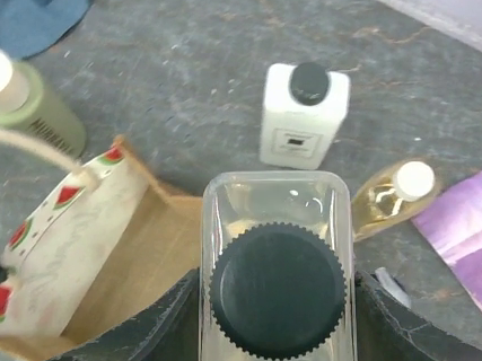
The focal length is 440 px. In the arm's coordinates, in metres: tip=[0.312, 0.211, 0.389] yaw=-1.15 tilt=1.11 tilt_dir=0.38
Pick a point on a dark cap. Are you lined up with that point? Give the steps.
Dark cap: pixel (278, 278)
Where the gripper would land if lowered vertically: (278, 284)
Error right in the image ~ -0.002 m
Error up in the image ~ -0.001 m
Image right, in the arm's axes = (cos(yaw), sin(yaw)) = (cos(-1.15), sin(-1.15)) = (0.408, -0.913)
Image up, in the arm's axes = (-sin(yaw), cos(yaw)) = (0.913, 0.408)
Move = error right * image right + error up * image up = -0.002 * (0.408, -0.913) + (-0.001) * (0.913, 0.408) = (-0.002, 0.001) m
Target = tip + move = (0.312, 0.211) + (-0.002, 0.001) = (0.310, 0.212) m
Length of the move = sqrt((-0.002)**2 + 0.001**2) = 0.002 m
Lined up (within 0.02 m)? 0.002 < 0.02, so yes
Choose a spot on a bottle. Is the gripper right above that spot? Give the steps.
Bottle: pixel (7, 93)
Where the gripper would land if lowered vertically: (278, 284)
Error right in the image ~ -0.226 m
Error up in the image ~ 0.192 m
Image right, in the arm's axes = (cos(yaw), sin(yaw)) = (cos(-1.15), sin(-1.15)) = (0.408, -0.913)
Image up, in the arm's axes = (-sin(yaw), cos(yaw)) = (0.913, 0.408)
Move = error right * image right + error up * image up = -0.226 * (0.408, -0.913) + 0.192 * (0.913, 0.408) = (0.083, 0.285) m
Target = tip + move = (0.312, 0.211) + (0.083, 0.285) = (0.395, 0.496) m
Length of the move = sqrt(0.083**2 + 0.285**2) = 0.297 m
Lined up (within 0.02 m)? 0.297 >= 0.02, so no
